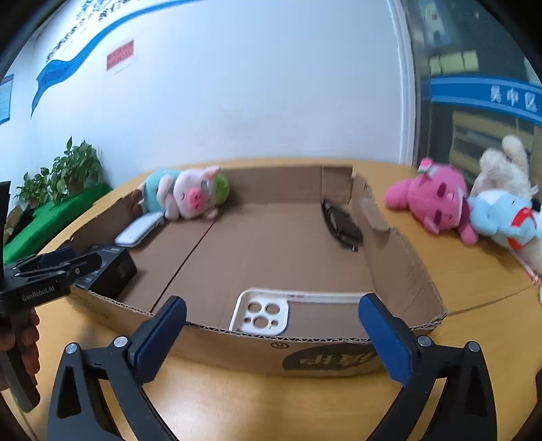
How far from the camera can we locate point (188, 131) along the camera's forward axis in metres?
0.794

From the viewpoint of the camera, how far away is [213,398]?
0.130 metres

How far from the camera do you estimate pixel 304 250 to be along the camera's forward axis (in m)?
0.285

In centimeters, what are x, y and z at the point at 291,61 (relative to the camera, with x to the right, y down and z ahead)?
(7.9, -67.9, 60.2)

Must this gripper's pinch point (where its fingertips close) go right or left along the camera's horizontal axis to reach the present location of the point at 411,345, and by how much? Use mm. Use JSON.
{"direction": "right", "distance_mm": 53}

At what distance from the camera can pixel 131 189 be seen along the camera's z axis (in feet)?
2.159

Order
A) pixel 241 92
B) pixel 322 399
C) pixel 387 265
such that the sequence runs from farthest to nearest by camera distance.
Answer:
pixel 241 92
pixel 387 265
pixel 322 399

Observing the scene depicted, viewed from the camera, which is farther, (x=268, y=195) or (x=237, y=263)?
(x=268, y=195)

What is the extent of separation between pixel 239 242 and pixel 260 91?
0.692 metres

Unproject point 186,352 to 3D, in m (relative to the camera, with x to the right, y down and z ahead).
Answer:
(-0.074, 0.102, 0.149)

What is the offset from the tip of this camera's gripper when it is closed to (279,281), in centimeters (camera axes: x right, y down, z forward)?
(0.8, 1.7, 10.9)

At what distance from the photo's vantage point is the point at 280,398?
131 millimetres

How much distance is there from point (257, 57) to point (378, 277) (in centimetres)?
86.6

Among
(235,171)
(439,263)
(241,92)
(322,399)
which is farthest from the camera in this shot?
(241,92)

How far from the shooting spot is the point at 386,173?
0.619 meters

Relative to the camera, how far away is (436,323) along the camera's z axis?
9.6cm

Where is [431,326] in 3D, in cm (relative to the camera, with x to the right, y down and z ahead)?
(10.5, 5.9, 9.6)

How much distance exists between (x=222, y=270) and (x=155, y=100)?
0.939m

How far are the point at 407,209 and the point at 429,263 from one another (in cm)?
18.5

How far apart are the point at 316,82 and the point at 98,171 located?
1257mm

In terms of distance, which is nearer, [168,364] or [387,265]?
[168,364]

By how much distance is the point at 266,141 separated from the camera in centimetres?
80.0

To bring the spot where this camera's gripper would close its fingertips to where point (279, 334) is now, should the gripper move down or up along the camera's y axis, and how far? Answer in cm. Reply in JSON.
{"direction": "down", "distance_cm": 5.5}

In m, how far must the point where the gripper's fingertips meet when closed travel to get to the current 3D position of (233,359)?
0.066

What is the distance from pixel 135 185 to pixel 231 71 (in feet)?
1.994

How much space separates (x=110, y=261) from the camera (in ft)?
0.677

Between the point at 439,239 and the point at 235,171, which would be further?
the point at 235,171
